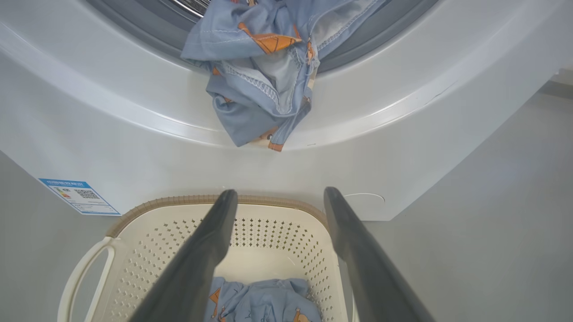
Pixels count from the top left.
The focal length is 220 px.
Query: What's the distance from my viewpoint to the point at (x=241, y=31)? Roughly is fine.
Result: 138 mm
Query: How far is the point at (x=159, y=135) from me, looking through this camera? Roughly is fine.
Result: 234 mm
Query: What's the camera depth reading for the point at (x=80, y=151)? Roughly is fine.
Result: 242 mm
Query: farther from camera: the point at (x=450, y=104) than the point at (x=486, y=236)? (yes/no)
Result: no
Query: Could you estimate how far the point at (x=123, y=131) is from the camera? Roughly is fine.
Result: 225 mm
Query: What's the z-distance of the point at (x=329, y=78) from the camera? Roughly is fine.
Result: 214 mm
